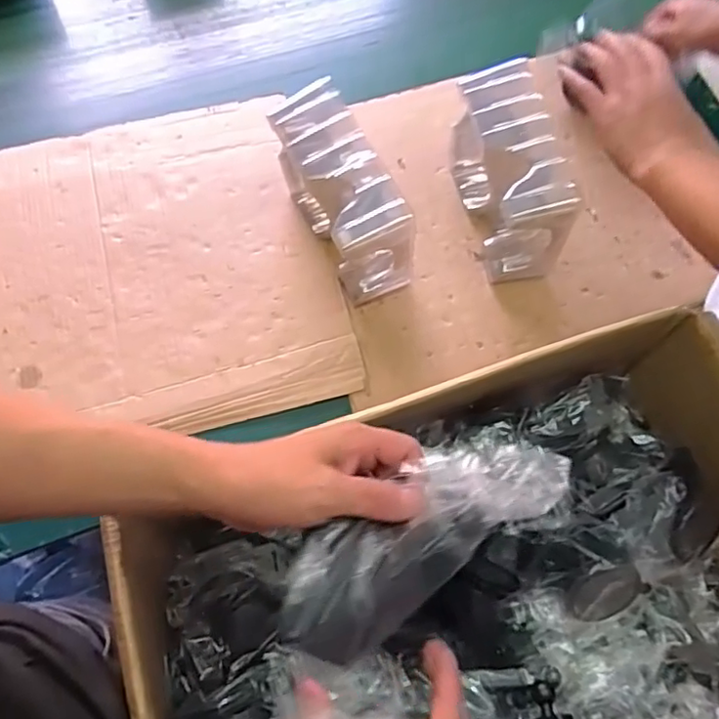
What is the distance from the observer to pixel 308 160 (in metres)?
0.545

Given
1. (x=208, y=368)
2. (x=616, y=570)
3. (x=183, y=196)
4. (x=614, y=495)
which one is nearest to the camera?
(x=616, y=570)

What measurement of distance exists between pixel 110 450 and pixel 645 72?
1.695 feet

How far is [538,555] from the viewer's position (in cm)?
49.3

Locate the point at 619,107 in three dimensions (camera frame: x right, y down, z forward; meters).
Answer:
(0.221, -0.213, 0.520)

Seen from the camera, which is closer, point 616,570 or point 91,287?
point 616,570

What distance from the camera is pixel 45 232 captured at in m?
0.657

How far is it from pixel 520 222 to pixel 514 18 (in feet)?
1.362

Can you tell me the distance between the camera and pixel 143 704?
0.378m

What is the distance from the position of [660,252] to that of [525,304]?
15.6cm

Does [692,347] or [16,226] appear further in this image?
[16,226]

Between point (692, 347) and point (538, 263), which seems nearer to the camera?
point (692, 347)

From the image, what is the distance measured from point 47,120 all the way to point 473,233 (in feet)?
1.728

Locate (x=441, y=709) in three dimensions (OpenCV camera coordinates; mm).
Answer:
(39, 169, 292)

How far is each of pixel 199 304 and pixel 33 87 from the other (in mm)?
370

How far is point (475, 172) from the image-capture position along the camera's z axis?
0.668 meters

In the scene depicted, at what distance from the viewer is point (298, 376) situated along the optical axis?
1.994 ft

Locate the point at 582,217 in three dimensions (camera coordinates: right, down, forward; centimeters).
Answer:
(24.2, -15.4, 66.4)

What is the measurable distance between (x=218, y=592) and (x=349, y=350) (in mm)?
263

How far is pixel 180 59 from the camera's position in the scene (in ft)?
2.490

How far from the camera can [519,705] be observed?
0.454 meters

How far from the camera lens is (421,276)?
64.5cm

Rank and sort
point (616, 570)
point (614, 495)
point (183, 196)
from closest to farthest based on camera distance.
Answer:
1. point (616, 570)
2. point (614, 495)
3. point (183, 196)
